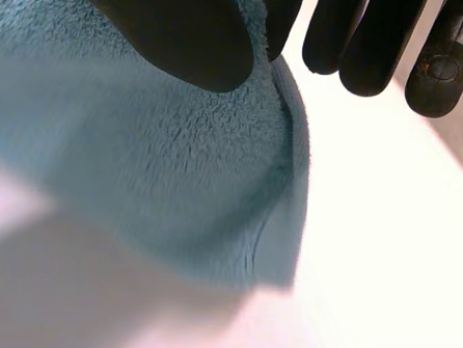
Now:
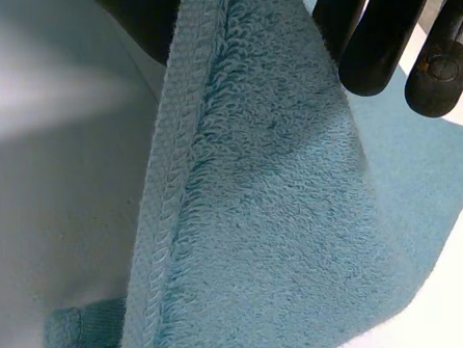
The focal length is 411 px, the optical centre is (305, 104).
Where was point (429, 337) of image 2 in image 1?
[307, 313]
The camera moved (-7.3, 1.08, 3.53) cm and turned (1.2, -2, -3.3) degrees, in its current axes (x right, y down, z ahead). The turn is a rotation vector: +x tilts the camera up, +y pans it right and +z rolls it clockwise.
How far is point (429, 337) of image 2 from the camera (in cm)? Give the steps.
Match in image 1: (307, 313)
Lens distortion: small
Corrected for the turn = (307, 313) rotated by (-1.2, 2, 3.3) degrees = (309, 324)
Disparity in x = 309 - 429 = -120 px
Pixels from centre = 309 - 305 = 4 px
Depth = (focal length × move right - pixels from centre × move ahead) / disparity = (411 × (-7.3) - 4 × 3.53) / (-120) = (-3000.3 - 14.12) / (-120) = -3014.42 / (-120) = 25.1 cm
